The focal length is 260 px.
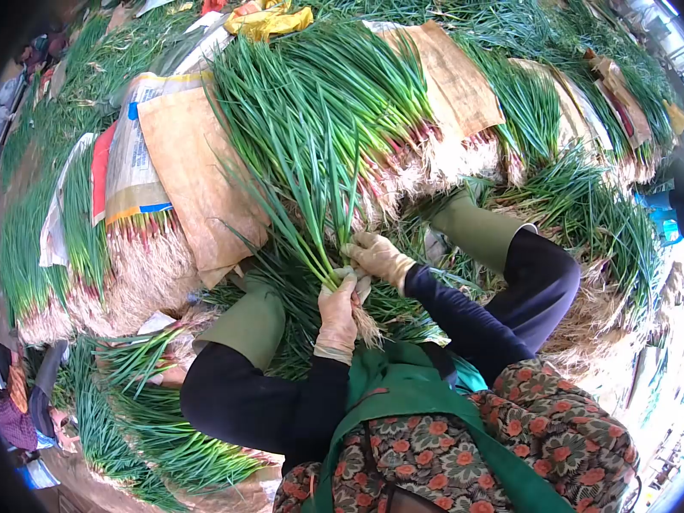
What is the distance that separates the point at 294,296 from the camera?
25.34 inches

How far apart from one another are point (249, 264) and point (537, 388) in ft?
2.08

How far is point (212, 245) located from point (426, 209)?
1.874 feet

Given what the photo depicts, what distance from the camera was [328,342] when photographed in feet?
1.25

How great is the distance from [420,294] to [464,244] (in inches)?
12.47

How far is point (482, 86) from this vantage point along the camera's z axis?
57.6cm

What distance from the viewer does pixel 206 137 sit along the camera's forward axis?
549mm

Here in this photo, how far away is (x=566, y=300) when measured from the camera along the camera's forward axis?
0.34 meters

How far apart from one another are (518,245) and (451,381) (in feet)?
0.97

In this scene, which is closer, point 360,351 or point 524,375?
point 524,375

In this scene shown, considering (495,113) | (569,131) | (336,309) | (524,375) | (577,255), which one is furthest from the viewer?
(569,131)

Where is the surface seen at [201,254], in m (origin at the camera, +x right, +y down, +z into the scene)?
(-0.313, -0.005, 0.524)

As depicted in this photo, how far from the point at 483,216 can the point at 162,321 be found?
36.89 inches

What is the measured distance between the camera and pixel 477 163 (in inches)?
25.83

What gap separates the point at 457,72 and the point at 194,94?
74.5cm

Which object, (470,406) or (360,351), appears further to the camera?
(360,351)

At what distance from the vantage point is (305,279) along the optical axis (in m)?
0.67

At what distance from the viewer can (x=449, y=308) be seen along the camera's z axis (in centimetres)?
36.1

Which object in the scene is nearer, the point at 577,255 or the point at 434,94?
the point at 577,255

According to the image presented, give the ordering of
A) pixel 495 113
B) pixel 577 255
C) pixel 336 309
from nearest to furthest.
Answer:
pixel 336 309 < pixel 577 255 < pixel 495 113

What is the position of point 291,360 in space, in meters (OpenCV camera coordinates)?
(-0.130, 0.259, 0.614)

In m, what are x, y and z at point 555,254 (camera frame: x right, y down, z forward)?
(0.390, -0.003, 0.366)

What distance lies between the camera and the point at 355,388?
412 millimetres
